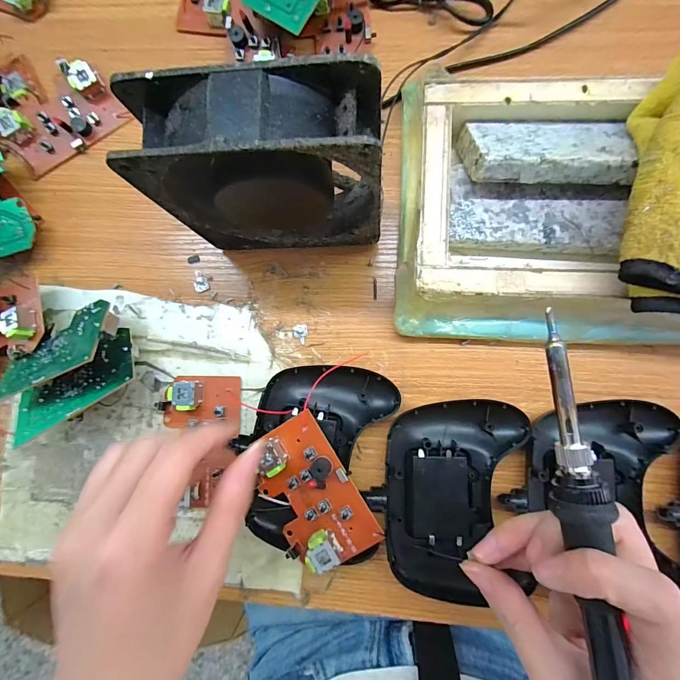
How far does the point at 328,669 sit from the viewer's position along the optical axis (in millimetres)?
281

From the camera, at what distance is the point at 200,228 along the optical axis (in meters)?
0.233

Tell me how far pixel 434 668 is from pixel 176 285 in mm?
337

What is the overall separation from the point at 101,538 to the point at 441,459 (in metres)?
0.183

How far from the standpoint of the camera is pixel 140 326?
10.54 inches

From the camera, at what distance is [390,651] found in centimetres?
27.4

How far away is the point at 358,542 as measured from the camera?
8.77 inches

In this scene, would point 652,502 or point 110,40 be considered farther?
point 110,40

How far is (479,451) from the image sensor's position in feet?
0.780

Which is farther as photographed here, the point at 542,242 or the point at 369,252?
the point at 369,252

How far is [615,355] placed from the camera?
0.803ft

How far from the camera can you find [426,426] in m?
0.245

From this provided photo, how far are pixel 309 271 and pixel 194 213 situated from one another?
8.4 cm

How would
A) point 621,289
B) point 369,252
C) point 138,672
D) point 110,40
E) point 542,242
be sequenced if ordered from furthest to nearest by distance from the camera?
point 110,40
point 369,252
point 542,242
point 621,289
point 138,672

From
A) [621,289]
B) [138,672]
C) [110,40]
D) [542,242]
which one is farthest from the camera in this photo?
[110,40]

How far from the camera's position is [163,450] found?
158mm

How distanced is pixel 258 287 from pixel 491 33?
0.831 ft

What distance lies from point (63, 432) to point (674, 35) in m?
0.520

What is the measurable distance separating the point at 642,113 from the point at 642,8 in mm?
125

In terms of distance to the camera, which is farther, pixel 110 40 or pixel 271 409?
pixel 110 40

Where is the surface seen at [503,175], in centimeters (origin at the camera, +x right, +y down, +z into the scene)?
(9.8, -9.8, 21.5)

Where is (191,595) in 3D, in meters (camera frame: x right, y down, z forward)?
(-0.063, 0.108, 0.152)

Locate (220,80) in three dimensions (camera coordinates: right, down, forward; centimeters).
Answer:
(-5.0, -10.9, 15.1)
